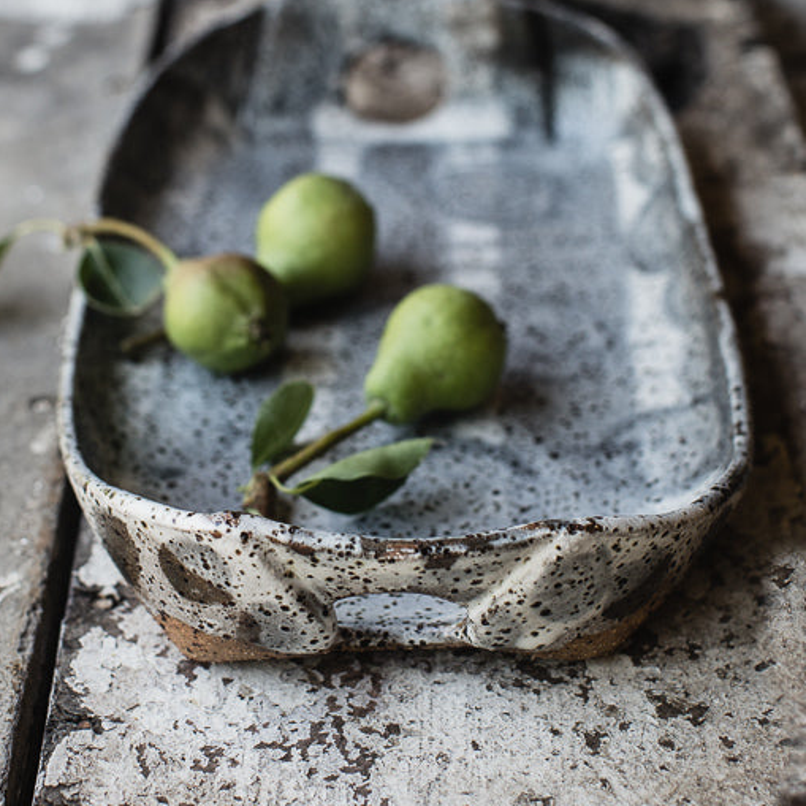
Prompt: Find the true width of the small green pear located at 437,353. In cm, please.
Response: ~4.1 cm

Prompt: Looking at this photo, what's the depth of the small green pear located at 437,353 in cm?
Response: ~60.8 cm

